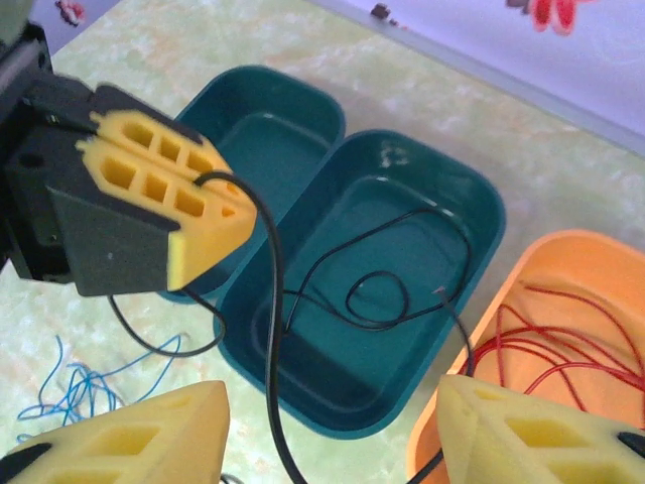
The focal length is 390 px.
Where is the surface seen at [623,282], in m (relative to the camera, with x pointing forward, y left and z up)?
(0.312, -0.239, -0.032)

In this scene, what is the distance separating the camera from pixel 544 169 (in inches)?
15.57

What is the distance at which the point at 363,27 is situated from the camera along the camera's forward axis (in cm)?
50.4

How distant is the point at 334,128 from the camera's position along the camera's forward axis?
39.6cm

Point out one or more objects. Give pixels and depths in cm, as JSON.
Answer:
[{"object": "teal bin", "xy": [482, 195], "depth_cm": 33.3}]

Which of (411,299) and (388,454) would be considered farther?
(411,299)

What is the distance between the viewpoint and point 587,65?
1.302ft

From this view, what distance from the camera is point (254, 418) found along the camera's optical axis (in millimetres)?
341

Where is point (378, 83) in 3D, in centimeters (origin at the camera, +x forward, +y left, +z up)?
(46.5, -6.3, 19.0)

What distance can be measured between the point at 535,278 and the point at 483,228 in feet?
0.21

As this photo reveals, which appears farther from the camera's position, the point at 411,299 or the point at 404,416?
the point at 411,299

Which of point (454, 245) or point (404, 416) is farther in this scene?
point (454, 245)

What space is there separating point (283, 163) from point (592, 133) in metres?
0.33

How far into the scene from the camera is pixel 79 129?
0.12 metres

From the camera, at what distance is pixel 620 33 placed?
0.36 m

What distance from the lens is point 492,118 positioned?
0.43 meters

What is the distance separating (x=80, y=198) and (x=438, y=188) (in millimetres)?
316

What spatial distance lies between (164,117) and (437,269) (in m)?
0.28
